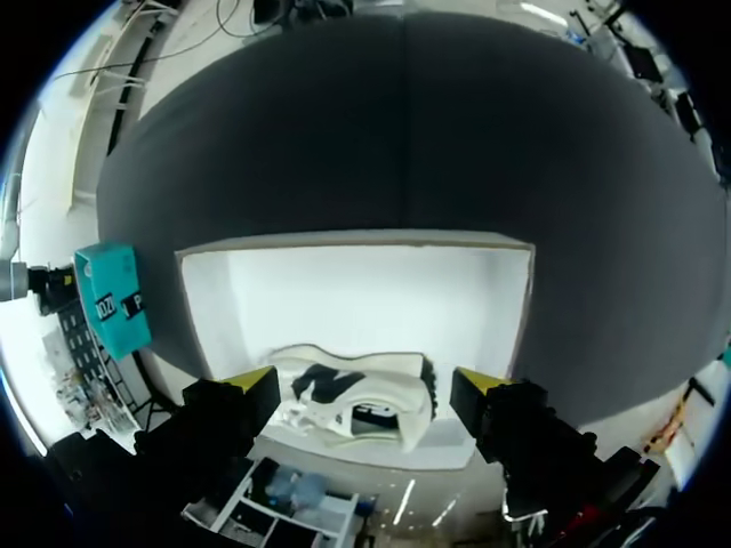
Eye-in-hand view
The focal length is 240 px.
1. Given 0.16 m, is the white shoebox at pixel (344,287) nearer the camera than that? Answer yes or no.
No
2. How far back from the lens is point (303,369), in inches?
11.9 in
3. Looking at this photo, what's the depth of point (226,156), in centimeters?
29.2 cm
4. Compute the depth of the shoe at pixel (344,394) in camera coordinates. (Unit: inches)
10.0 in
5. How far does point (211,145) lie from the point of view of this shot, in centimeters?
29.2 cm
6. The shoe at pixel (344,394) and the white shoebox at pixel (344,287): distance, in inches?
5.2 in
